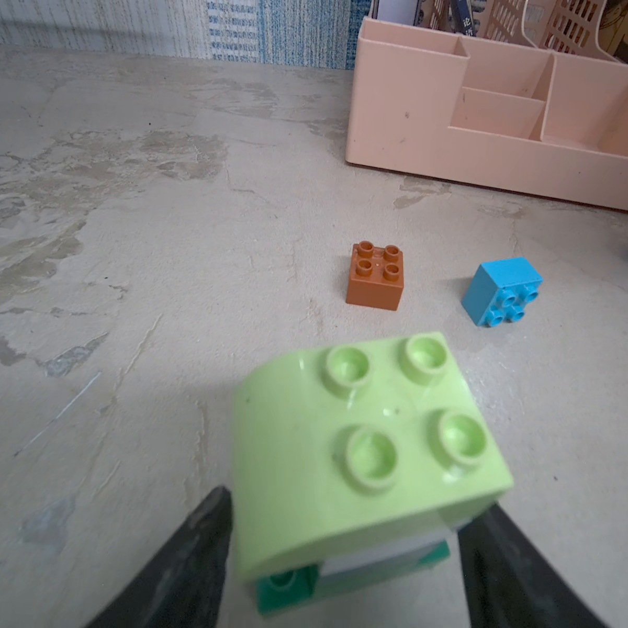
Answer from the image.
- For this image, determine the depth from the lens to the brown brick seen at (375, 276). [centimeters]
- Maybe 19.3 cm.
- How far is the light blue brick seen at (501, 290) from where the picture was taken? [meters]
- Close to 0.186 m.
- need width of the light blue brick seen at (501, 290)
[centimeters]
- Looks like 3.5 cm.
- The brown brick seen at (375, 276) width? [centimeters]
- 3.0 cm or so.
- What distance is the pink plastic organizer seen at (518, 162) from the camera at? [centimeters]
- The depth is 28.6 cm.
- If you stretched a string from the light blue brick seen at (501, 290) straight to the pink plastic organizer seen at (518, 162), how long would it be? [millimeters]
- Roughly 154 mm in a straight line.
